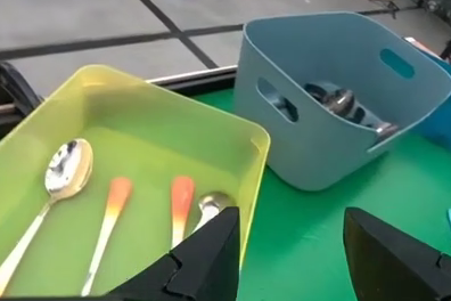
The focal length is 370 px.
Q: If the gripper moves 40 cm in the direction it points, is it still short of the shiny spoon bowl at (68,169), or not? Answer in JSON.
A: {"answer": false}
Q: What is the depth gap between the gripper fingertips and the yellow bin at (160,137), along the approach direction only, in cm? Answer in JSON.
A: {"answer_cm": 26.5}
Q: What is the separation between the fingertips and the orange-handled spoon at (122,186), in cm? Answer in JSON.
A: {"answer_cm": 25.8}
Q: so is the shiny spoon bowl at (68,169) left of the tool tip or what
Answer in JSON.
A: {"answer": true}
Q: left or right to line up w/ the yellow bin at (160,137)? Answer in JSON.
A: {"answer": "left"}
